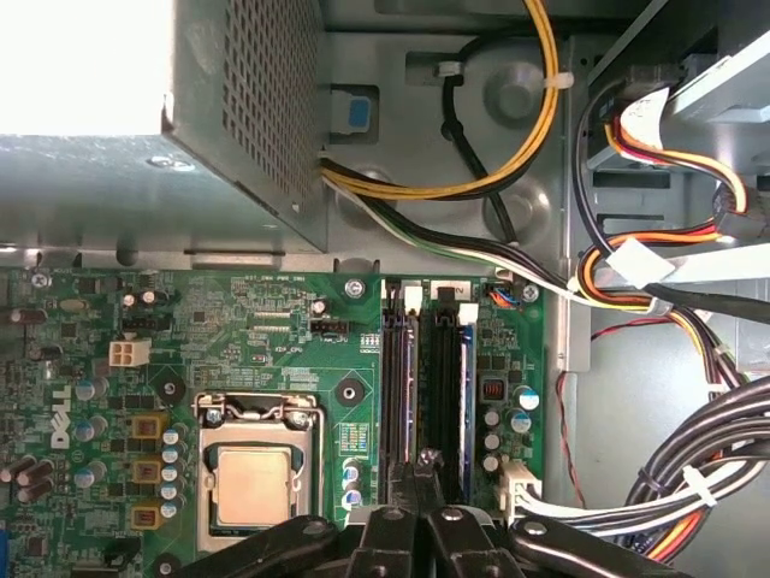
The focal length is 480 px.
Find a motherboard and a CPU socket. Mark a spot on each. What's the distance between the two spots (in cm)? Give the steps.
Motherboard: pixel (188, 410), depth ~ 19.7 cm
CPU socket: pixel (260, 448), depth ~ 19.3 cm
Gap across the image ~ 3.4 cm
Depth gap = 19.7 - 19.3 = 0.4 cm
Total distance = sqrt(gap across the image**2 + depth gap**2) = sqrt(3.4**2 + 0.4**2) = 3.4 cm
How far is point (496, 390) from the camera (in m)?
0.191
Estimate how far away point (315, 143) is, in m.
0.171
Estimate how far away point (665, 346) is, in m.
0.211
